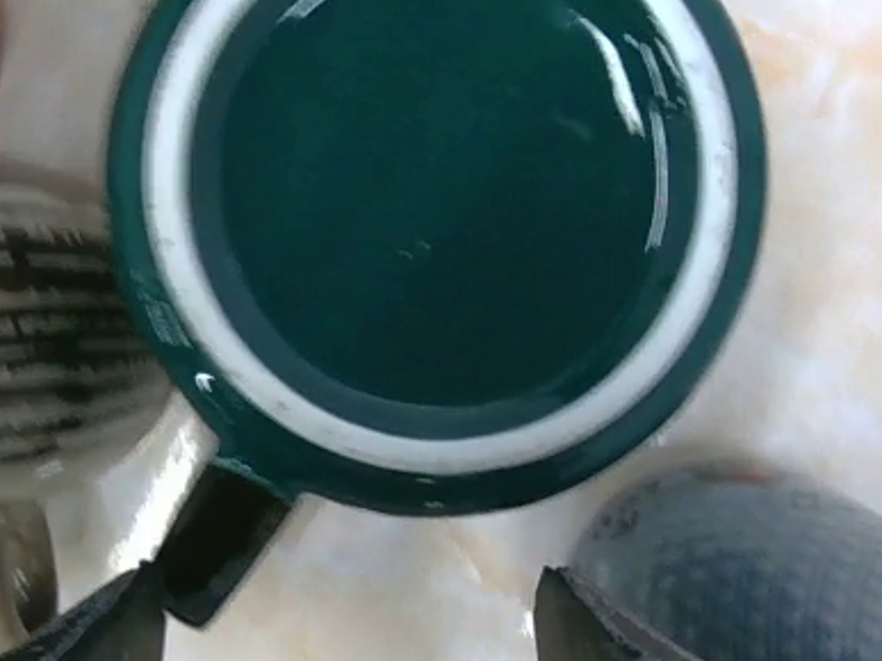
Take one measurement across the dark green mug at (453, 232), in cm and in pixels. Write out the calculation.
Physical span ≈ 7.5 cm
Opposite edges: (122, 277), (764, 191)
Apparent span = √((764 - 122)² + (277 - 191)²) = 648 px
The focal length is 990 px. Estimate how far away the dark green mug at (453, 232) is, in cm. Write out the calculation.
Distance = focal length · physical span / apparent span = 990 · 7.5 / 648 = 11.5 cm
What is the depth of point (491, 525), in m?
0.207
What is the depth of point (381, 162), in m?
0.116
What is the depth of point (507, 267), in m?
0.118
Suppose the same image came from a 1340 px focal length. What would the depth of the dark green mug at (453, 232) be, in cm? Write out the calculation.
Distance = focal length · physical span / apparent span = 1340 · 7.5 / 648 = 15.5 cm
